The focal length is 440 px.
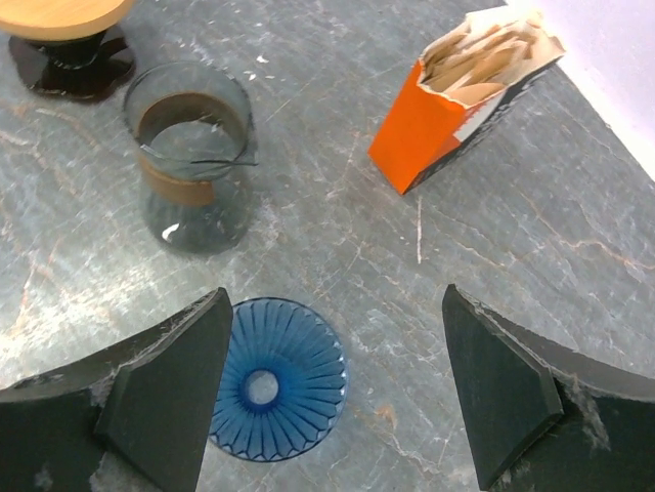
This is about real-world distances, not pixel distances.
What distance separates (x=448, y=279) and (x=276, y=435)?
211mm

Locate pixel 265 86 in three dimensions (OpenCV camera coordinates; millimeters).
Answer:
(-60, -155, 434)

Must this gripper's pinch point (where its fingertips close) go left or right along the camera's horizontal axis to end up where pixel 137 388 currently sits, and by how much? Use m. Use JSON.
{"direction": "left", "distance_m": 0.038}

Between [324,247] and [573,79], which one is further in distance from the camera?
[573,79]

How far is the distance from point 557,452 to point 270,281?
12.05 inches

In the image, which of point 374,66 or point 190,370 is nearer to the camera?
point 190,370

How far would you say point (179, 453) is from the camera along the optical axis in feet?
0.337

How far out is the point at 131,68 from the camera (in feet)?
1.339

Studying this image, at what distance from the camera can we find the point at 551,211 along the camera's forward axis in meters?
0.459

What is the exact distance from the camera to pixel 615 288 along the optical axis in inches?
17.43

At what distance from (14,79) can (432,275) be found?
1.304 feet

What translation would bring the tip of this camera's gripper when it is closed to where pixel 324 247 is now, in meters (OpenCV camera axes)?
(-0.005, -0.016, 0.237)

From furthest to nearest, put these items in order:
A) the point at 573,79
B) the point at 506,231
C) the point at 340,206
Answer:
the point at 573,79, the point at 506,231, the point at 340,206

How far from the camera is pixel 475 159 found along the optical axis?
1.515 feet

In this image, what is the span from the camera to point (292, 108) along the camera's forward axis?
0.431 meters

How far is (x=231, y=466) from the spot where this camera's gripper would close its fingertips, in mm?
223

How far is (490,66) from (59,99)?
14.14 inches

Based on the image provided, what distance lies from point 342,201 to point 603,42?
394 millimetres

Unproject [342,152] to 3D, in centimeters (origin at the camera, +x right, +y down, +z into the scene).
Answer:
(1.5, -9.0, 42.7)

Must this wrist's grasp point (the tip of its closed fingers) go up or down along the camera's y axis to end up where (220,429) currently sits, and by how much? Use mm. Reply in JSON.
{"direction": "down", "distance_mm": 90}

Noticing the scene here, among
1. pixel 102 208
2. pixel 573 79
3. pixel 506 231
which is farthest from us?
pixel 573 79

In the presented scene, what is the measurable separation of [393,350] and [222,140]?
8.35 inches

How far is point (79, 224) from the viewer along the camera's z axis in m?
0.347

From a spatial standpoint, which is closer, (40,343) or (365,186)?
(40,343)

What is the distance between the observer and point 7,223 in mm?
336

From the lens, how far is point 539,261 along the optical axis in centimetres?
43.3

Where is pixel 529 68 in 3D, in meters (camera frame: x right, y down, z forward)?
(0.156, -0.137, 0.335)
